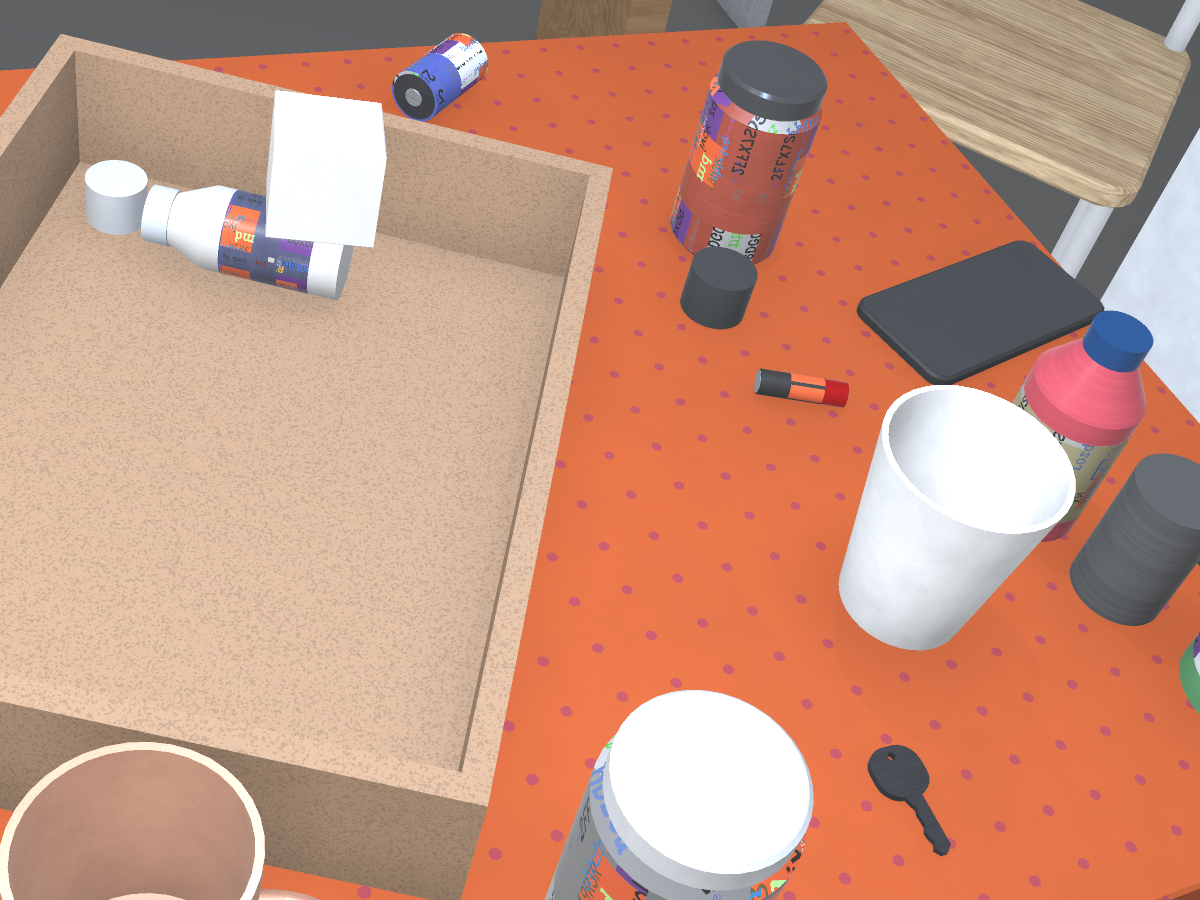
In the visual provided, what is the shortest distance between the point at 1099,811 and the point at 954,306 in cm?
33.6

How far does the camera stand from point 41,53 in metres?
2.26

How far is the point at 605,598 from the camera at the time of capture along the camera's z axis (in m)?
0.72

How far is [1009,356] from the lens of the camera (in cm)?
90.1

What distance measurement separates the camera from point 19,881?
495mm

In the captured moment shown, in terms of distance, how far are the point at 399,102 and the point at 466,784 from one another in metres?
0.52

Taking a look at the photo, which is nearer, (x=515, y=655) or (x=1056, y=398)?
(x=515, y=655)

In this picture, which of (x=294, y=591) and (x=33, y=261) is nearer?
(x=294, y=591)

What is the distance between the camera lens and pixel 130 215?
814mm

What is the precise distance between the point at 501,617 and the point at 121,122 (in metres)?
0.40

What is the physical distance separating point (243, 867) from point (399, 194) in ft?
1.41

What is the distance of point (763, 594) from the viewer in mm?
742

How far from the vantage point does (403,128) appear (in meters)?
0.81

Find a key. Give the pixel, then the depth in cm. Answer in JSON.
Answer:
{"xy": [907, 788], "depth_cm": 67.6}

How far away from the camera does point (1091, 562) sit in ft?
2.53

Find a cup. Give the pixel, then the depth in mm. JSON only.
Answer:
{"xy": [930, 549], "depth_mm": 674}

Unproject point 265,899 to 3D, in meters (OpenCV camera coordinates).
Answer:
(-0.107, 0.144, 0.491)

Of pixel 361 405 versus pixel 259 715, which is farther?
pixel 361 405

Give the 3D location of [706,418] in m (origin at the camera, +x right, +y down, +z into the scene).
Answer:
(0.057, -0.017, 0.819)
